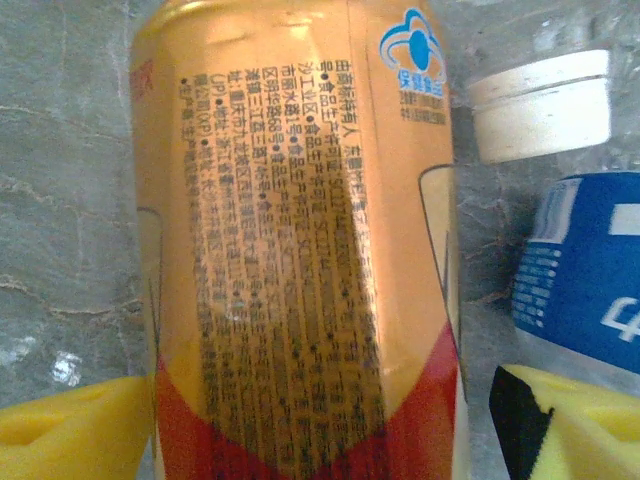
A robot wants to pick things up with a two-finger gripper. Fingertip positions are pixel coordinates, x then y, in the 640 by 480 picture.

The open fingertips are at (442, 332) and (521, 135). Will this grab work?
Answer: No

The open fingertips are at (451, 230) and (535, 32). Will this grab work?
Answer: Yes

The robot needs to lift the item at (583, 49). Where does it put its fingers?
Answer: [[457, 32], [507, 201]]

